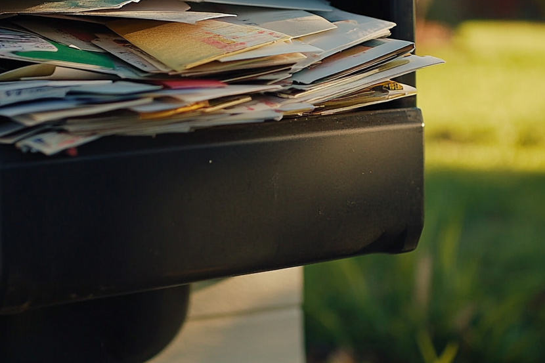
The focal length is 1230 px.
Prompt: Give the depth of the stack of mail relative to the camera. [meters] Number only.
Response: 0.88

Prompt: What is the true 3D distance from the mailbox body near (111, 186) to the stack of mail near (174, 58), in meters? Number only.
Response: 0.10

